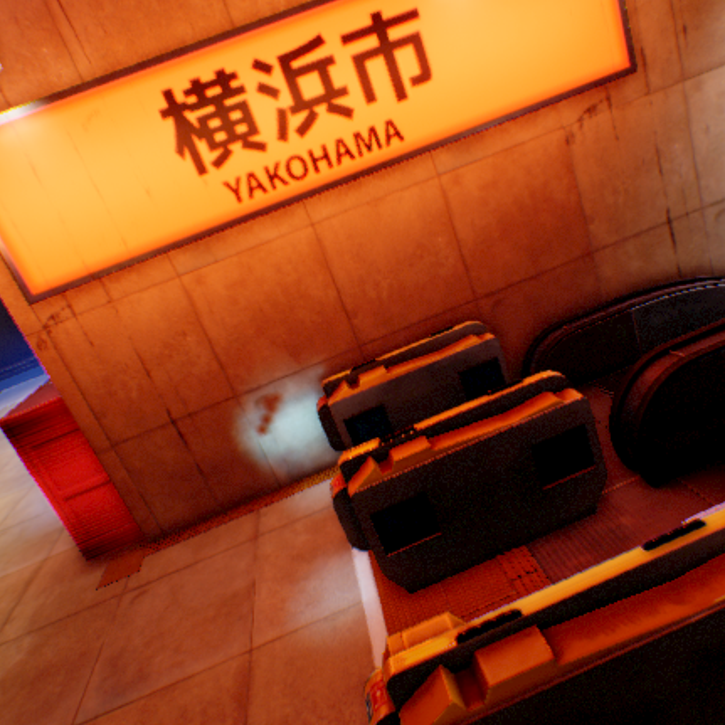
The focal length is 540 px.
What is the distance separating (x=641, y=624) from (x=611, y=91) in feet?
18.5

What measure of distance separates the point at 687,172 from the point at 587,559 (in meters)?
4.83

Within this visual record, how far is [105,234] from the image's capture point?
5352 millimetres

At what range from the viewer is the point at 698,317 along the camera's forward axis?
246 inches

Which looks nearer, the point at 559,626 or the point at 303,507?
the point at 559,626

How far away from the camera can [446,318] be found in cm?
634

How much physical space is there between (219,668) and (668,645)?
349 cm

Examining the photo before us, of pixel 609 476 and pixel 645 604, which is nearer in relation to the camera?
pixel 645 604

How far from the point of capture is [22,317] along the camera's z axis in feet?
18.6

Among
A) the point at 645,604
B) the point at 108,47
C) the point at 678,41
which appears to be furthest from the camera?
the point at 678,41

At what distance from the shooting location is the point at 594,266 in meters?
6.42

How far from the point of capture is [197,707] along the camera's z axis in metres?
4.20

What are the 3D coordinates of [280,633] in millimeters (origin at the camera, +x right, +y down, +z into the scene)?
(-674, 2223, 4557)

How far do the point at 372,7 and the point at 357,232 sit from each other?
2.17 m

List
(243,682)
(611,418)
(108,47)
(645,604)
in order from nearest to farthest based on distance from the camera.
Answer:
1. (645,604)
2. (243,682)
3. (611,418)
4. (108,47)

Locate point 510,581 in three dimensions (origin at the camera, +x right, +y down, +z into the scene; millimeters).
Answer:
(1131, 1657, 4148)

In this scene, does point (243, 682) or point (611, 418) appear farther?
point (611, 418)

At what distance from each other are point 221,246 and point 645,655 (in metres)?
5.02

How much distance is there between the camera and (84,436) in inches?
249

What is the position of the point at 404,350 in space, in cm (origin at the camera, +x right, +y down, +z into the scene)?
(47, -14, 588)

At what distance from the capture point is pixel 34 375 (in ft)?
80.7

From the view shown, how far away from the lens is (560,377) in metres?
4.26

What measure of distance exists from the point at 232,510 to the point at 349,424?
1.95 m
